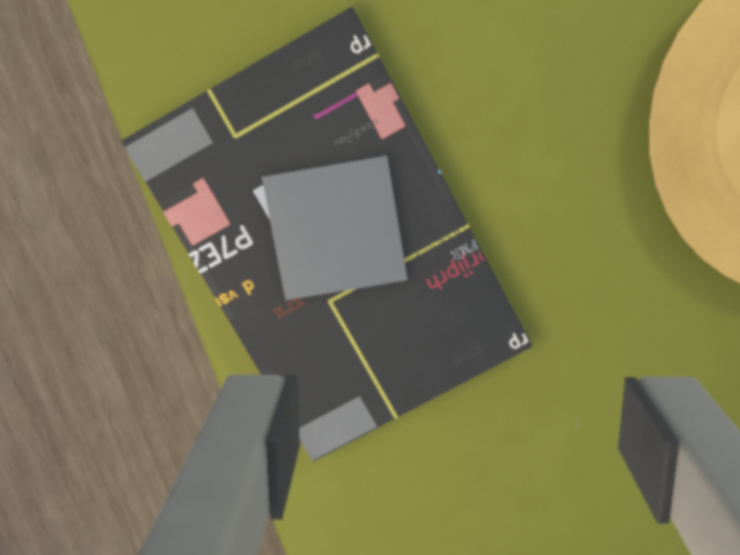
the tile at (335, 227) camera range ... 37.7 centimeters.
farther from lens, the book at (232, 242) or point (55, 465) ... Point (55, 465).
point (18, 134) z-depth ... 133.1 centimeters.
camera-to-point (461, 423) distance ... 40.8 centimeters.
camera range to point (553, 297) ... 39.6 centimeters.
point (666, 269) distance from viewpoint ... 39.2 centimeters.
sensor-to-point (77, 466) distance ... 142.3 centimeters.
